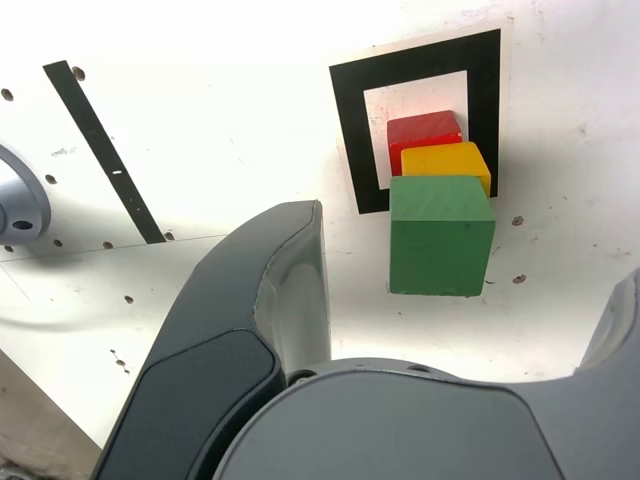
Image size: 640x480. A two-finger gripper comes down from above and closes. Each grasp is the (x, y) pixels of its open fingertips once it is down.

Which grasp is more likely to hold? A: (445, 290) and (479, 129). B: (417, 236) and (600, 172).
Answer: A

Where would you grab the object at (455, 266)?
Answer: [[366, 217], [501, 216]]

